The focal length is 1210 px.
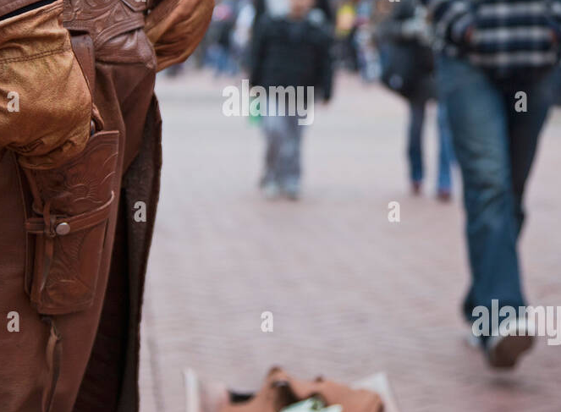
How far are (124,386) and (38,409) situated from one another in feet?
1.37

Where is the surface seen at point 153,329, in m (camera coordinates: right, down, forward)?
(-0.56, 0.54, 5.34)

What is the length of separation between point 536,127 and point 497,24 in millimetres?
484

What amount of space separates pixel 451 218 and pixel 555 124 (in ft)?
32.0

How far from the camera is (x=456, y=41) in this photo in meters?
4.74

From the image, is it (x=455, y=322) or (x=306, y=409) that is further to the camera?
(x=455, y=322)

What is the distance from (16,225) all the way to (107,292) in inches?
19.2

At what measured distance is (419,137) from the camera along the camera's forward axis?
1006 cm

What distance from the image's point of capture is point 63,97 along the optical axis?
1.93 metres

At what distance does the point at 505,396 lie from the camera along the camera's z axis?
4430 mm

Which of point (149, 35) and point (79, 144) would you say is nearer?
point (79, 144)

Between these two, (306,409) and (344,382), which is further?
(344,382)

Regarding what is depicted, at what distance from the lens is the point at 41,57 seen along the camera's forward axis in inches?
75.3

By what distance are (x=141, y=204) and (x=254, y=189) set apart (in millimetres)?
7877

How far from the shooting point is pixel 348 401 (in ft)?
11.2

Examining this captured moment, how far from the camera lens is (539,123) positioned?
4930mm

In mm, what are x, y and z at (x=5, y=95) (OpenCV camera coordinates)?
(-428, -173, 1876)

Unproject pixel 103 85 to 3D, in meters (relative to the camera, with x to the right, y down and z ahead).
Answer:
(-0.32, -0.22, 2.19)

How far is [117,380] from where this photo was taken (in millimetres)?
2655

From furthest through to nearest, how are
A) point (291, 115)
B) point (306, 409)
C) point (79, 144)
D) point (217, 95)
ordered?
point (217, 95) → point (291, 115) → point (306, 409) → point (79, 144)

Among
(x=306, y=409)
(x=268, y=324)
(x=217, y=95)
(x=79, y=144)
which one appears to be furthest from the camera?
(x=217, y=95)

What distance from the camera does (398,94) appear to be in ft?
33.9

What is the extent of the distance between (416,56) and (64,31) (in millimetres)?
8415
